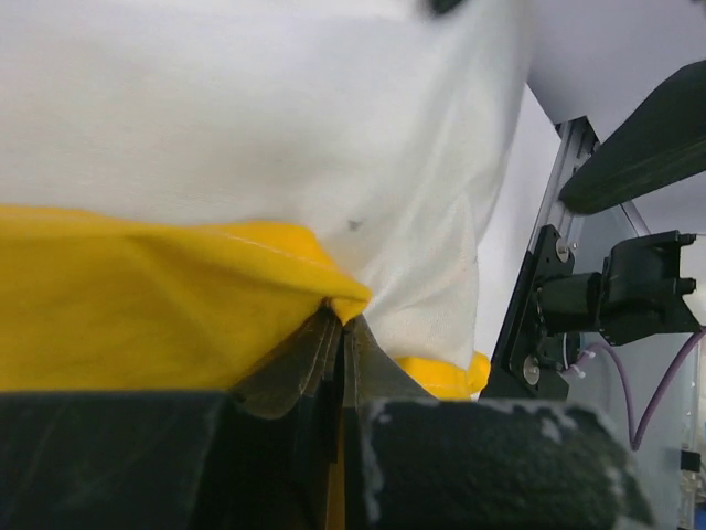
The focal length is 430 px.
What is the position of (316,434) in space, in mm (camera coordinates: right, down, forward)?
(-7, 28, 73)

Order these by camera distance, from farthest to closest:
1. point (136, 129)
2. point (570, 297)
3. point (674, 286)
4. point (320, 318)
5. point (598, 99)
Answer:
point (598, 99) → point (570, 297) → point (674, 286) → point (136, 129) → point (320, 318)

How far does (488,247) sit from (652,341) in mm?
442

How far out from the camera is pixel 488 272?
0.431m

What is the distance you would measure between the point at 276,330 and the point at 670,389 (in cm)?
81.1

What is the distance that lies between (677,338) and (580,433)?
929 mm

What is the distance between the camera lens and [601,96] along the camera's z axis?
558 mm

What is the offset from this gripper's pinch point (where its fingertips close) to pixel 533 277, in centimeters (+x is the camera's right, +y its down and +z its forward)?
(19.6, -0.7, 32.0)

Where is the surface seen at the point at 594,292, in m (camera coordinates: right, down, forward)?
(0.231, 0.022, 0.419)

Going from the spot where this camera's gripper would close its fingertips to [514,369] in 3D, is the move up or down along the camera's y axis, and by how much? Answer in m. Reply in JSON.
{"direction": "down", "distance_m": 0.082}

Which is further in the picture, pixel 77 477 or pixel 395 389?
pixel 395 389

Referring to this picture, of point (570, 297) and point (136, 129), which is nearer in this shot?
point (136, 129)

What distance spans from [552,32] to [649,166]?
0.500 metres

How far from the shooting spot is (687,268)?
13.93 inches

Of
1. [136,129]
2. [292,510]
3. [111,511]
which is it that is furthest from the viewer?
[136,129]

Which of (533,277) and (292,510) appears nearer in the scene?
(292,510)

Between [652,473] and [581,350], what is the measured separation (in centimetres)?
26.0

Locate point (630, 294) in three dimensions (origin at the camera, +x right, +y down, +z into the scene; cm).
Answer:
(23.7, 2.2, 37.1)

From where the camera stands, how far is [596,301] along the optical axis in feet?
1.361

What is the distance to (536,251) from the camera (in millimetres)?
493

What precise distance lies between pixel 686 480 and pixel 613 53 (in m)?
0.656

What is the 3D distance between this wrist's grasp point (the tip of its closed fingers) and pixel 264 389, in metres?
0.071

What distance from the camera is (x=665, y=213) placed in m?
0.655

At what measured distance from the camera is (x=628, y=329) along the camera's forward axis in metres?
0.386

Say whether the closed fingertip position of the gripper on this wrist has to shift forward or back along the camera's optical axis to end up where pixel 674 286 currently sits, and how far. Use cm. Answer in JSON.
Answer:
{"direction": "forward", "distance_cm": 20.1}

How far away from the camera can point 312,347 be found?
10.5 centimetres

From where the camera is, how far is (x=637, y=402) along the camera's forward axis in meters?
0.615
